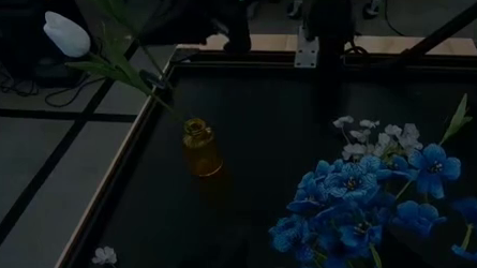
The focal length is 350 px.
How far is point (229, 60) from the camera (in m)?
0.84
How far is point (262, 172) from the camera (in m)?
0.62
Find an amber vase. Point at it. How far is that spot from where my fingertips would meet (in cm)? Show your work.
Where the fingertips would meet: pixel (319, 243), depth ≈ 11.0 cm
Amber vase: pixel (200, 148), depth ≈ 57.0 cm
Forward = object depth - fingertip depth = 57.0 - 11.0 = 46.0 cm
Right of the fingertips ≈ -15.2 cm
Down from the fingertips ≈ -7.5 cm
Distance = √(forward² + right² + down²) = √(46.0² + (-15.2)² + (-7.5)²) = 49.0 cm
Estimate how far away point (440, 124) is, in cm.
68.3
